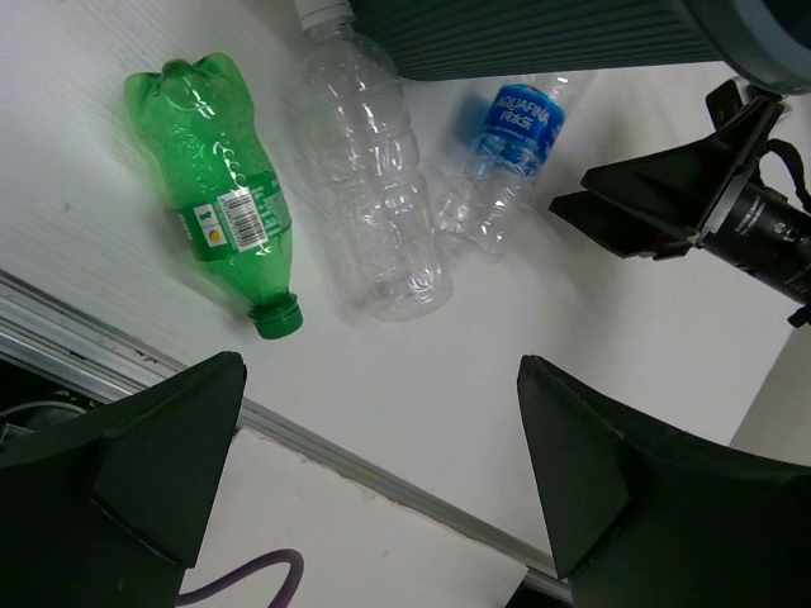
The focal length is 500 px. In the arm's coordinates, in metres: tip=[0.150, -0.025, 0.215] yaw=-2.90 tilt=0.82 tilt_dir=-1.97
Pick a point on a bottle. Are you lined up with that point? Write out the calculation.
Bottle: pixel (190, 110)
Spot straight below the gripper: (237, 277)
Gap right in the picture ~ -0.018 m
Gap up in the picture ~ 0.088 m
Picture right, in the arm's axes = (cos(yaw), sin(yaw)) = (cos(-2.90), sin(-2.90)) = (-0.971, -0.239)
Picture up, in the arm's axes = (-sin(yaw), cos(yaw)) = (0.239, -0.971)
Move = gap right * picture right + gap up * picture up = -0.018 * (-0.971, -0.239) + 0.088 * (0.239, -0.971) = (0.039, -0.081) m
Goal = tip + move = (0.150, -0.025) + (0.039, -0.081) = (0.189, -0.106) m
Distance to move = sqrt(0.039**2 + (-0.081)**2) = 0.090 m
Lined up (within 0.02 m)? 0.090 >= 0.02, so no
